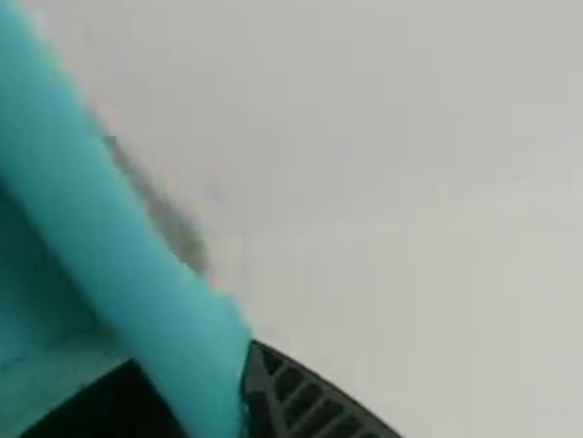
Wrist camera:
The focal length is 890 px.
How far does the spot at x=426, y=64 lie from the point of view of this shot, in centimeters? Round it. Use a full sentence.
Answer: In camera coordinates, the spot at x=426, y=64 has a depth of 66 cm.
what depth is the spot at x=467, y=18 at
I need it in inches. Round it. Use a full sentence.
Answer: Along the camera's viewing axis, the spot at x=467, y=18 is 24 in out.
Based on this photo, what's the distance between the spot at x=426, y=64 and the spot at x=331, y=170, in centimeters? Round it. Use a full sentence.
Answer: The spot at x=426, y=64 and the spot at x=331, y=170 are 15 cm apart.
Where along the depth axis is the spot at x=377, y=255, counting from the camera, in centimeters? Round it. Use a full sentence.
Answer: Measured from the camera, the spot at x=377, y=255 is 80 cm away.
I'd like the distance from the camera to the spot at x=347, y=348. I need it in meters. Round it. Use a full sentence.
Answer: From where the picture was taken, the spot at x=347, y=348 is about 0.75 m away.
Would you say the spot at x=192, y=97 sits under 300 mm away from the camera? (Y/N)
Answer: N
